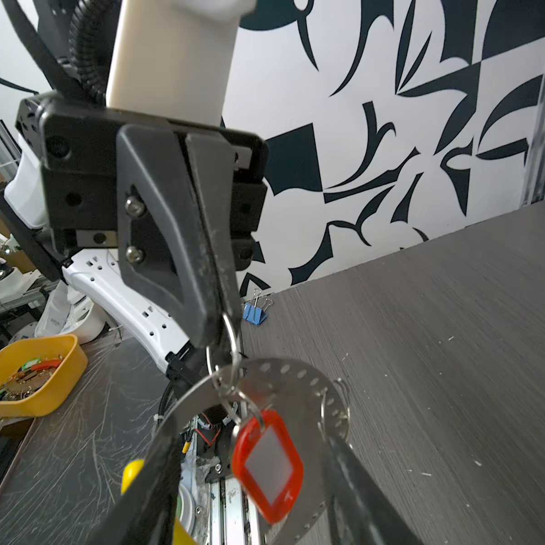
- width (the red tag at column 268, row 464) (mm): 21
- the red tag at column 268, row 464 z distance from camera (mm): 101
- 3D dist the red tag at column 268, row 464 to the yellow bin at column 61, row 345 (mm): 742
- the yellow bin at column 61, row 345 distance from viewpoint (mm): 695
